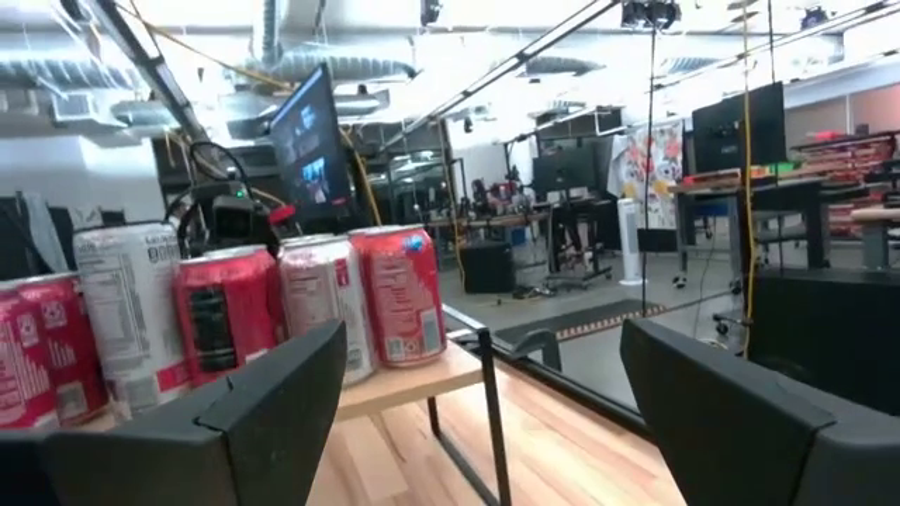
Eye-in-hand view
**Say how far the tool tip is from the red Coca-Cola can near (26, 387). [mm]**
337

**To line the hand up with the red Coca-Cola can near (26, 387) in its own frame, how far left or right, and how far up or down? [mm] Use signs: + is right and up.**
-279, -124

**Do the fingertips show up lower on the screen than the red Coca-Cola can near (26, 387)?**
no

